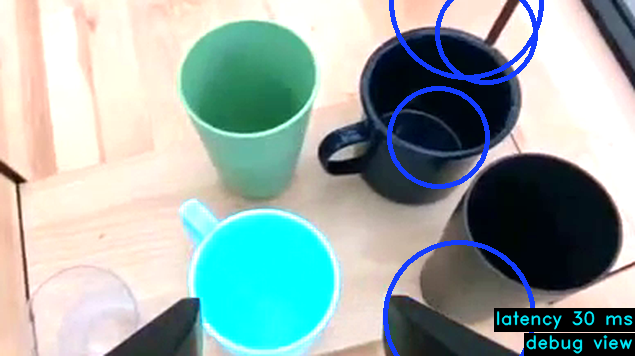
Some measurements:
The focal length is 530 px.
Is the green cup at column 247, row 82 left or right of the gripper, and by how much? left 0.6 centimeters
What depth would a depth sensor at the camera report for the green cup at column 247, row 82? 37.0 centimeters
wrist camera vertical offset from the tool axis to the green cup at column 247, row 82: up 2.1 centimeters
